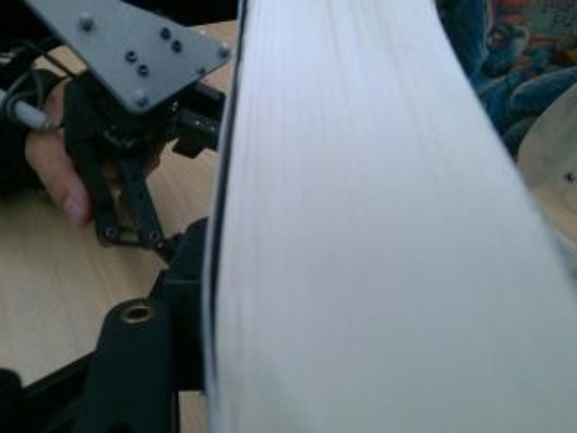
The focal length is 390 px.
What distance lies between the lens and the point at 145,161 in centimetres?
22.2

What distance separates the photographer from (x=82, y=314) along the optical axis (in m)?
0.266

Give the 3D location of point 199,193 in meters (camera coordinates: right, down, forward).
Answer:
(-0.082, -0.021, 0.355)

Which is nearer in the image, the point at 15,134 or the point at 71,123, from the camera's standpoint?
the point at 71,123

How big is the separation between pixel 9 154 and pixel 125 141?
117 mm

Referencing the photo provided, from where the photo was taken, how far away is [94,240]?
1.001ft

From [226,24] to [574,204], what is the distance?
0.490 meters

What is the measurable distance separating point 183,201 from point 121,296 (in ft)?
0.338

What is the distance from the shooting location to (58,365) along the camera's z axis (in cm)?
24.3

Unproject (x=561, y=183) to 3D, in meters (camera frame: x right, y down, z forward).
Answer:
(0.259, -0.032, 0.393)

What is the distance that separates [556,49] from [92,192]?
34.8 cm

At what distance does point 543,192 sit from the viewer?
431 mm

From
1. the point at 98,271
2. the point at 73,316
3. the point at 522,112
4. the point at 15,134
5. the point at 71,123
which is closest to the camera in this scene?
the point at 71,123

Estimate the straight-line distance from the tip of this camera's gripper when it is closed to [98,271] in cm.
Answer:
23.1

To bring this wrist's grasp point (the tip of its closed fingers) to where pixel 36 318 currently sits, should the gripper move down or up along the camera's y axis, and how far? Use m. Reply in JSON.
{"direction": "down", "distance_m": 0.063}

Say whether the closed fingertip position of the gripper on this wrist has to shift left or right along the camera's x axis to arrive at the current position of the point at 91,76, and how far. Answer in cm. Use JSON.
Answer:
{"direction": "left", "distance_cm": 10.1}

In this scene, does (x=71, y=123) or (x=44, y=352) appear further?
(x=44, y=352)

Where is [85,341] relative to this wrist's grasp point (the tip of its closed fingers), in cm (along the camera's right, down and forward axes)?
(-13.8, 7.7, 14.2)

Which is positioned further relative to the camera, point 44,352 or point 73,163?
point 44,352

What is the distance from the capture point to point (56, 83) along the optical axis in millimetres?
230

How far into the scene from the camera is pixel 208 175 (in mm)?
371

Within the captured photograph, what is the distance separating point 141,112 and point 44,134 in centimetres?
10.4

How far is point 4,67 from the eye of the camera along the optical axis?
0.214 meters

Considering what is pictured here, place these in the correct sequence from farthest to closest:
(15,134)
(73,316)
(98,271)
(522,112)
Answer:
(522,112) > (98,271) > (73,316) > (15,134)

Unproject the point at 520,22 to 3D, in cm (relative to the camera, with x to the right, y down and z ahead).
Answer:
(16.3, -13.7, 29.0)

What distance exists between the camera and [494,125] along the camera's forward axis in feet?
1.155

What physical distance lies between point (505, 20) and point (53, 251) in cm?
37.3
